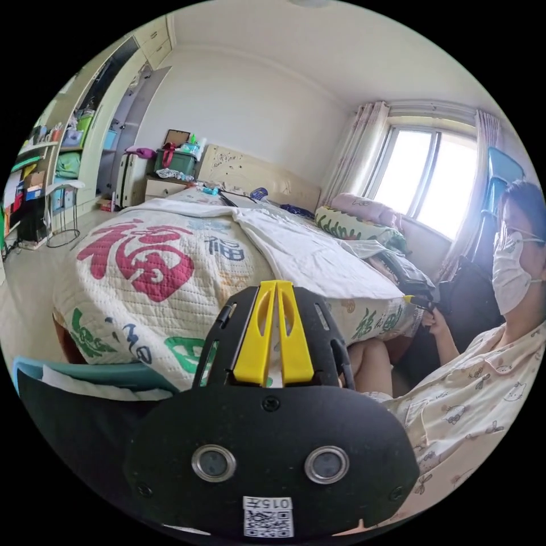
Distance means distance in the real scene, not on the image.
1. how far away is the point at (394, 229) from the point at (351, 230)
0.60 m
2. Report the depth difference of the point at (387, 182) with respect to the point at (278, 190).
-0.95 m
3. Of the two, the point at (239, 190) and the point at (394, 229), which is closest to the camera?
The point at (394, 229)
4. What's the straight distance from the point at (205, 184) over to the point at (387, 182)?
3.73 m
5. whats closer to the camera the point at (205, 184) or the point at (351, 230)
The point at (351, 230)
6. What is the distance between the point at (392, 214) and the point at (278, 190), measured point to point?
2.67 m
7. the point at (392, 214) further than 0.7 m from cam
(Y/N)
Y
